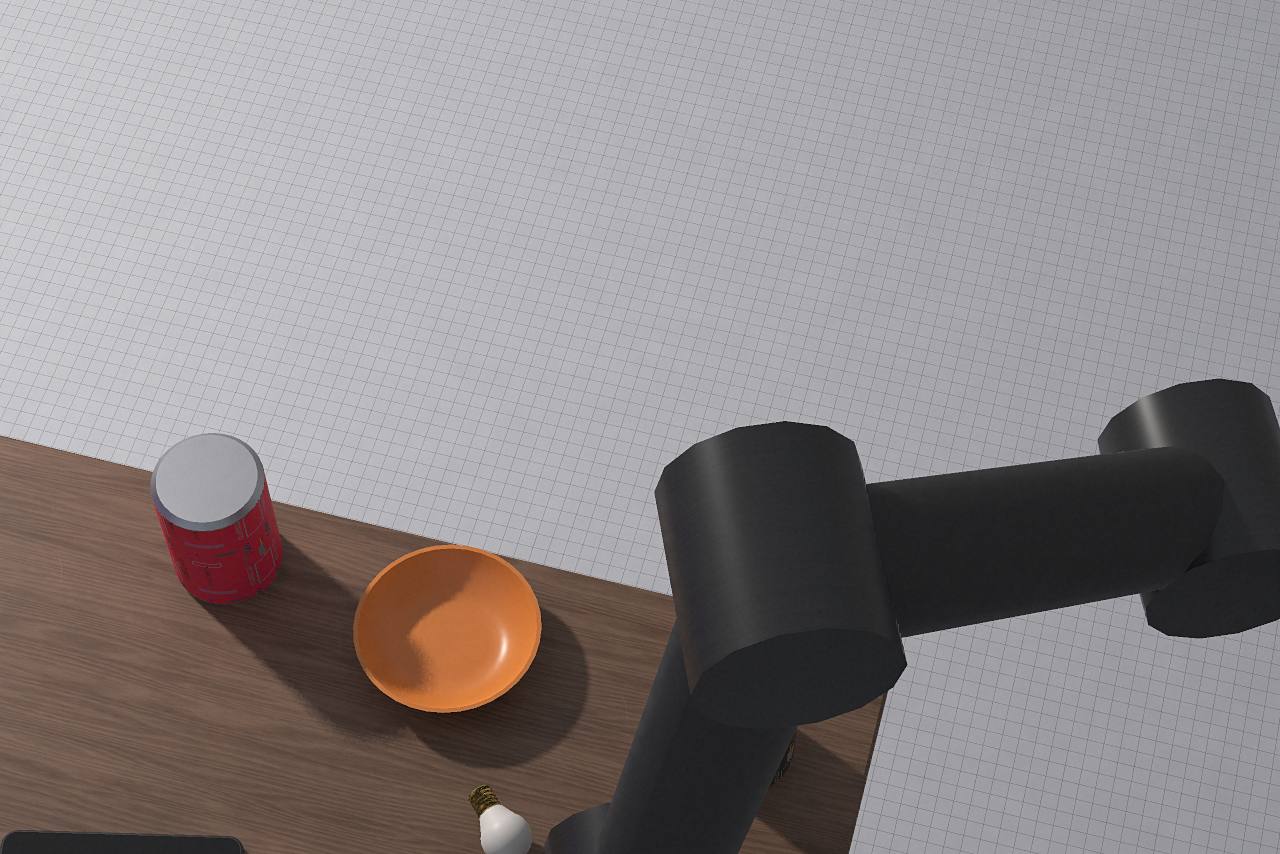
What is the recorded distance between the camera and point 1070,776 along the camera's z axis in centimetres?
257.1

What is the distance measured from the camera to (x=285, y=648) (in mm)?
1729

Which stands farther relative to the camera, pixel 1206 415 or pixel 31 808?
pixel 31 808

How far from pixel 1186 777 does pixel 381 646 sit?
1.13m

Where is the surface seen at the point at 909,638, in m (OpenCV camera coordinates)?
(0.278, 0.218, 2.652)

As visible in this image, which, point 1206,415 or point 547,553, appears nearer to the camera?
point 1206,415

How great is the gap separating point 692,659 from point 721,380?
5.480ft

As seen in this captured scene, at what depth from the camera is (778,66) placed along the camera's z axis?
3048 millimetres

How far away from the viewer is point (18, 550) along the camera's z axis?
5.802ft

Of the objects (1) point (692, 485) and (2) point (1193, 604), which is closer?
(1) point (692, 485)

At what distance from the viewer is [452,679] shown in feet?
5.62

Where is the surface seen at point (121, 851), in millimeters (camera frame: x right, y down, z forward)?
(-331, 271, 1644)

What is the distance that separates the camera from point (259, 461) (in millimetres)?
1681

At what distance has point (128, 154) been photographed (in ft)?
9.77

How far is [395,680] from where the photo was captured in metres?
1.70

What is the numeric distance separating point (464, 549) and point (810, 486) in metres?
0.61

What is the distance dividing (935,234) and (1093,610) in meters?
0.50
